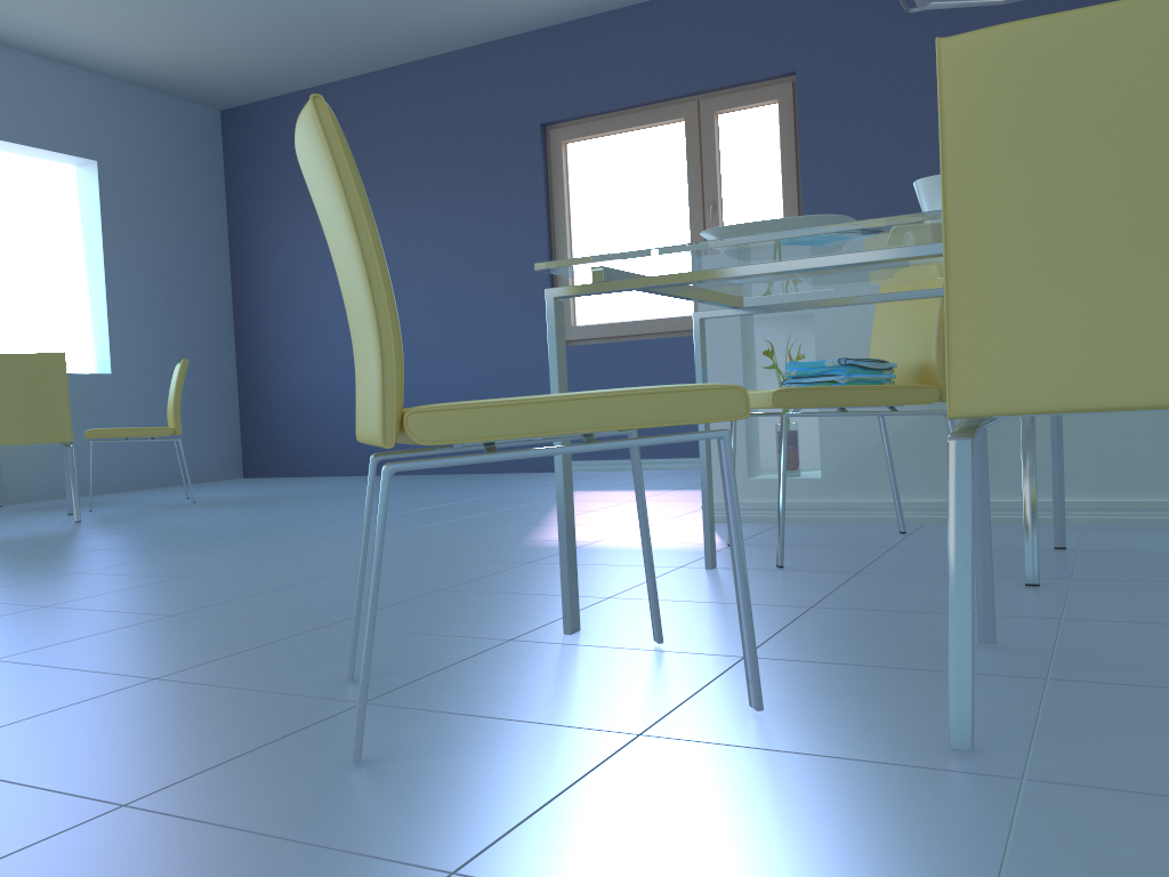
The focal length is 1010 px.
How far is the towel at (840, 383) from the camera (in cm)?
234.5
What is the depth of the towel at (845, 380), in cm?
233.9
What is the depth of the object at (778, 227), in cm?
152.6
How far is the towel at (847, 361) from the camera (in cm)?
234.0
